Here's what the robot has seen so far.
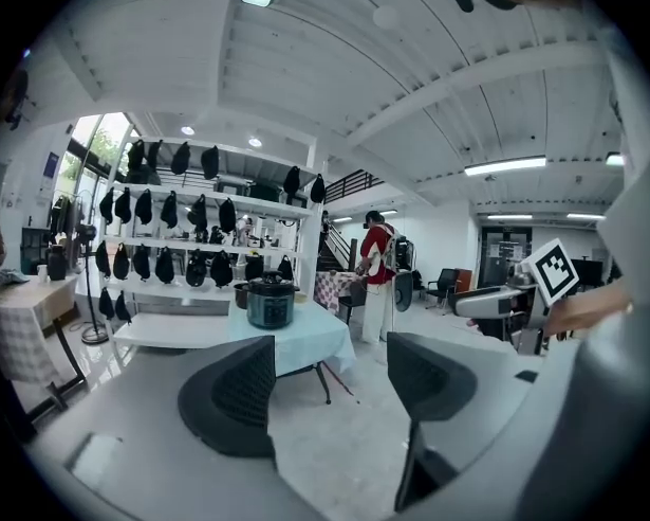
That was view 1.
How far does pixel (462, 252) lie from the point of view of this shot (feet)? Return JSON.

{"estimate_ft": 10.6}

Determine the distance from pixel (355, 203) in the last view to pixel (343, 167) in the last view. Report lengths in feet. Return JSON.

{"estimate_ft": 4.0}

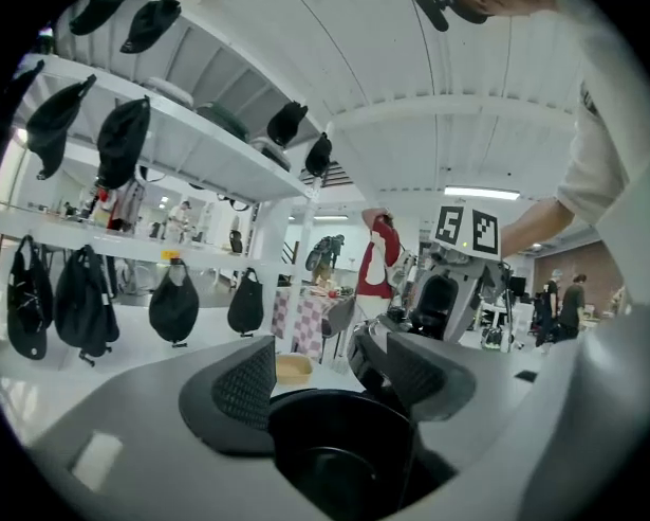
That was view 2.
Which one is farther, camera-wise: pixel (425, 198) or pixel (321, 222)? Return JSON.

{"estimate": "pixel (321, 222)"}

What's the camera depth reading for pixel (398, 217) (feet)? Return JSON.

{"estimate_ft": 13.6}

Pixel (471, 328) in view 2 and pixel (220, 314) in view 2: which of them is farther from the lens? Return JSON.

{"estimate": "pixel (471, 328) in view 2"}

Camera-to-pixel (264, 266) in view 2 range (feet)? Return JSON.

{"estimate_ft": 2.1}

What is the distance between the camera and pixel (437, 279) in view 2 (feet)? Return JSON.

{"estimate_ft": 0.7}

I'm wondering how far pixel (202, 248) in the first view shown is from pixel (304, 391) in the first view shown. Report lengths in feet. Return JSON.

{"estimate_ft": 4.5}

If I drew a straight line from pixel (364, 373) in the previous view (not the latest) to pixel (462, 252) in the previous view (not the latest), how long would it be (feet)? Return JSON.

{"estimate_ft": 12.7}

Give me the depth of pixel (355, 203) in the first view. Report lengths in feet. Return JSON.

{"estimate_ft": 16.5}

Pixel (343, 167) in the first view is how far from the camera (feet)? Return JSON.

{"estimate_ft": 14.8}

